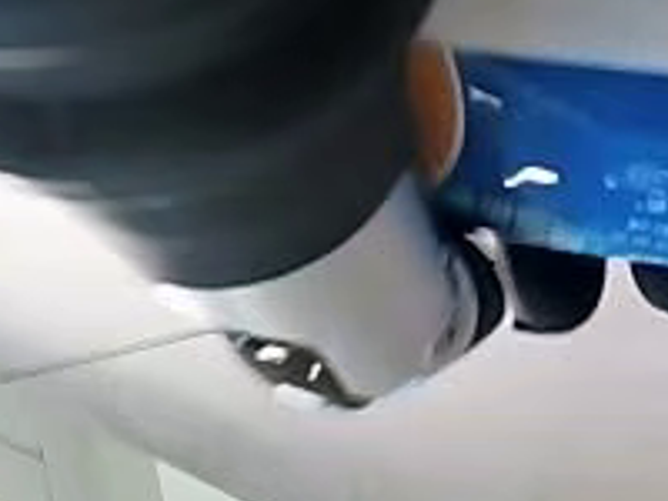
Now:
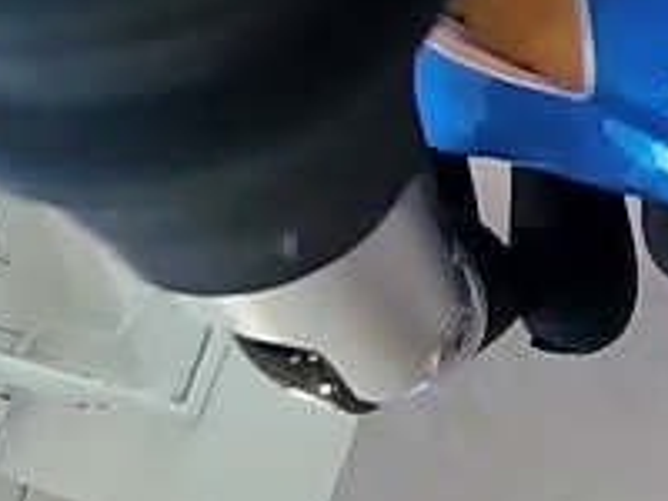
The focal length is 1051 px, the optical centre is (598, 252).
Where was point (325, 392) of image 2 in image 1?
on the gripper
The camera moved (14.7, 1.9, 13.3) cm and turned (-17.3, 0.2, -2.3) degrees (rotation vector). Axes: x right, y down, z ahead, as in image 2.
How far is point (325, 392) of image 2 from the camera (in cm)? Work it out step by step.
Match in image 1: it moves with the camera, so can't triangulate
Estimated depth ≈ 10.4 cm
